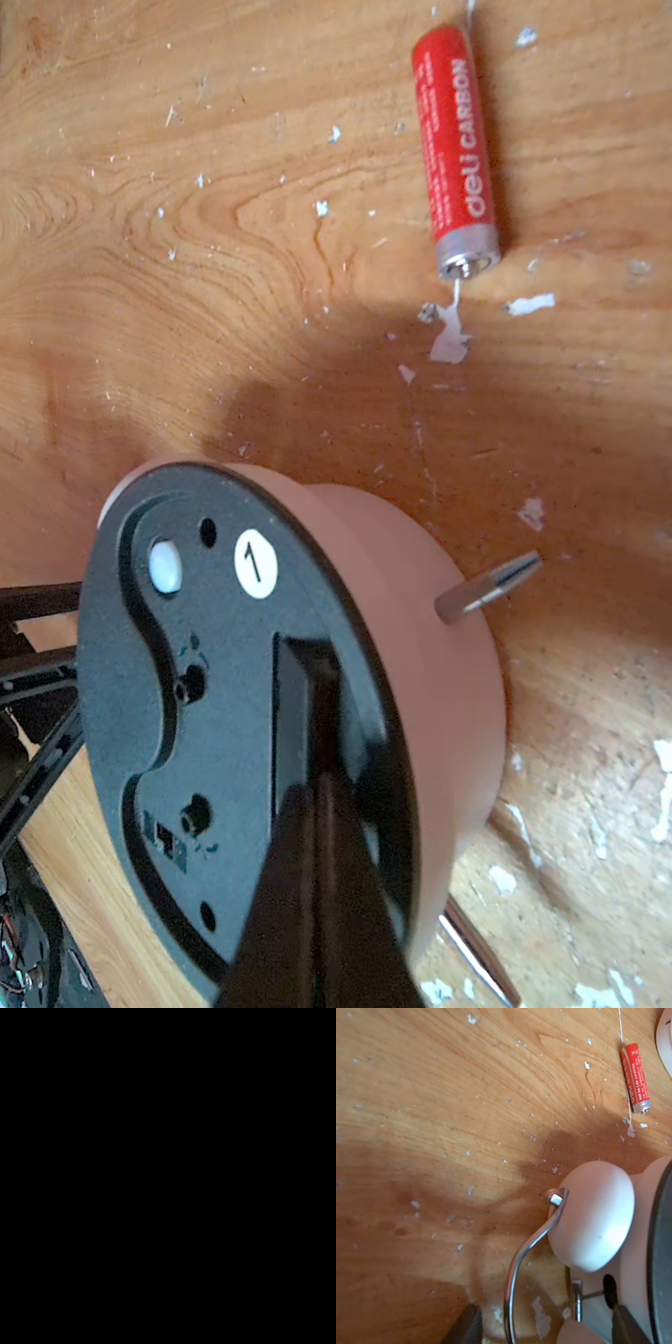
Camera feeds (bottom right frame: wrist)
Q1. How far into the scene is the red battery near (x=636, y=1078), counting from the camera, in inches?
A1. Somewhere near 6.6 inches.

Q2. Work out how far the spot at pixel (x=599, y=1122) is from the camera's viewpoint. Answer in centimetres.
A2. The camera is 15.6 centimetres from the spot at pixel (x=599, y=1122).

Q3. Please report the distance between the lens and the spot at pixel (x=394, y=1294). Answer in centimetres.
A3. Approximately 9.3 centimetres.

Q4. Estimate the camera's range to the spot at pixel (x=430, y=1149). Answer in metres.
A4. Somewhere near 0.105 metres.

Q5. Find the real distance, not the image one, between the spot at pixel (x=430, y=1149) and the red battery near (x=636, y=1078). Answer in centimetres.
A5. 15.5 centimetres

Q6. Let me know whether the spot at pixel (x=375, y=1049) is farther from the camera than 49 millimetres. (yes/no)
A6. Yes.

